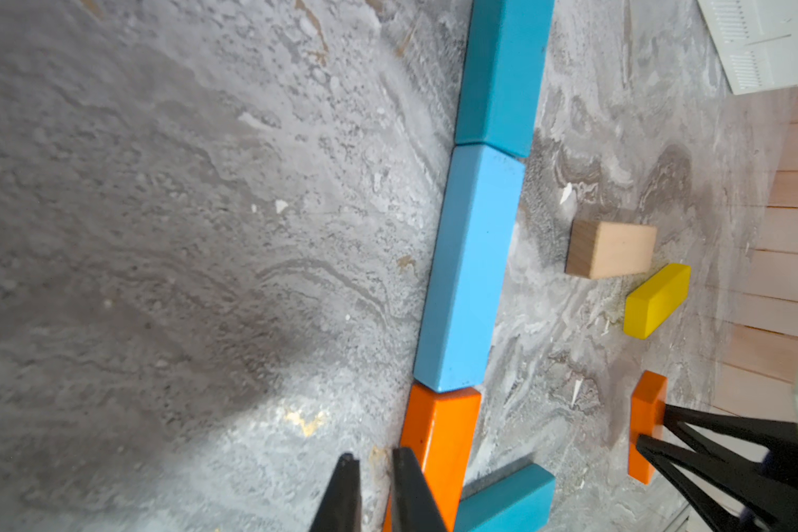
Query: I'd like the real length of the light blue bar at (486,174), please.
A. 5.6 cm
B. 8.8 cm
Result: B.
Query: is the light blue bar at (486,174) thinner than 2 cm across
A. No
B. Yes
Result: A.
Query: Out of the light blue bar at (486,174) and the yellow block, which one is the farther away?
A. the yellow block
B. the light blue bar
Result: A.
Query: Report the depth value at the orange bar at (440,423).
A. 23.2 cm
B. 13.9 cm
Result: B.
